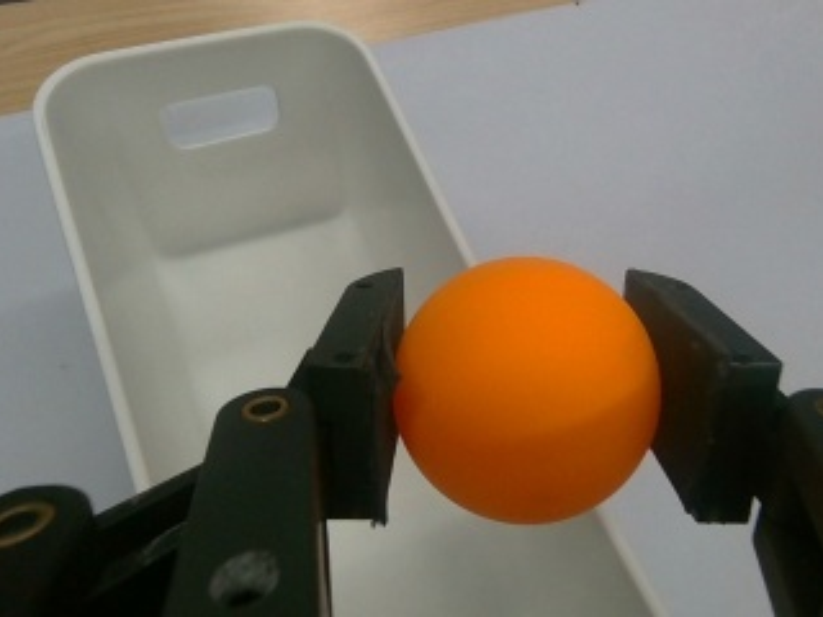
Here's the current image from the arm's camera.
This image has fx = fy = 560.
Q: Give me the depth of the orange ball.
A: 8.1 cm
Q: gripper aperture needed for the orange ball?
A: 4.2 cm
